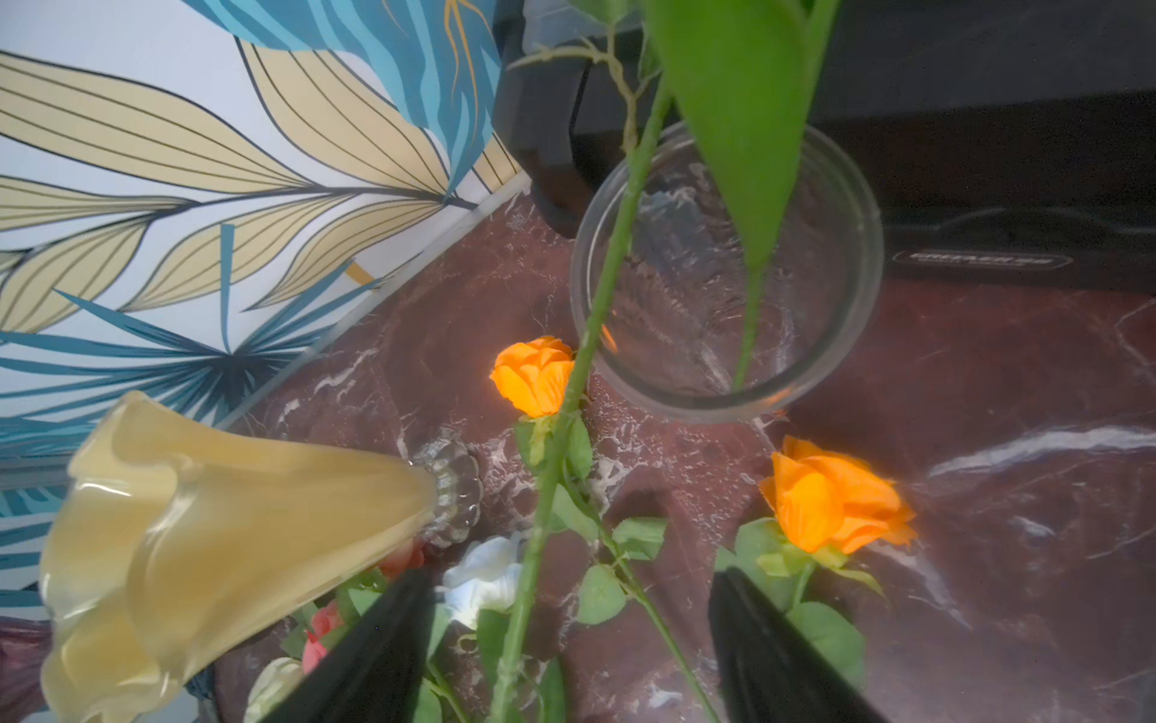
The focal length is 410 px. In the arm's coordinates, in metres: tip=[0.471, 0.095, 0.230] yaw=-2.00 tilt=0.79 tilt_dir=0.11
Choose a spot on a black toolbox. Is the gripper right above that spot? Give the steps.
Black toolbox: pixel (999, 124)
Going straight down, the gripper lands at: (712, 492)
Offset right in the image ≈ 0.107 m
Offset up in the image ≈ 0.113 m
Image right, in the arm's axes = (cos(yaw), sin(yaw)) = (cos(-2.00), sin(-2.00)) = (-0.416, -0.909)
Image up, in the arm's axes = (-sin(yaw), cos(yaw)) = (0.909, -0.416)
Move = offset right * image right + offset up * image up = 0.107 * (-0.416, -0.909) + 0.113 * (0.909, -0.416) = (0.058, -0.144) m
New position = tip + move = (0.471, 0.095) + (0.058, -0.144) = (0.529, -0.049) m
Distance to move = sqrt(0.058^2 + (-0.144)^2) = 0.155 m
Lined up (within 0.02 m)? 0.155 >= 0.02, so no
